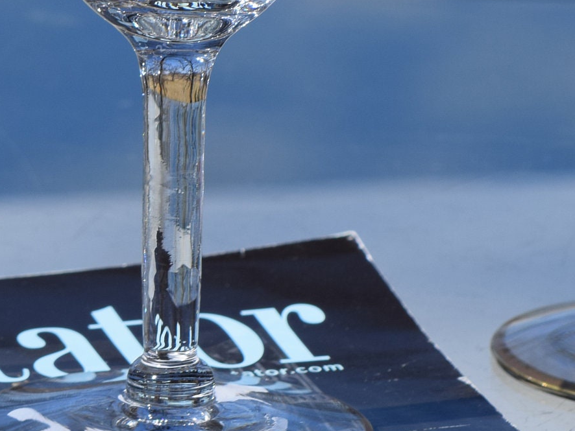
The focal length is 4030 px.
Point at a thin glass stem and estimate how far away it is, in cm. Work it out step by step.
Position in the image: (172, 236)
Endpoints: (169, 415), (176, 49)
Size in the image = √((176 - 169)² + (415 - 49)²) = 366 px
Actual size ≈ 6.1 cm
Depth = focal length · actual size / size in the image = 4030 · 6.1 / 366 = 67.2 cm
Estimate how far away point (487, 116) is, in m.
0.82
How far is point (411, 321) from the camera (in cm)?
71.5
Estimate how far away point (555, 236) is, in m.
0.76
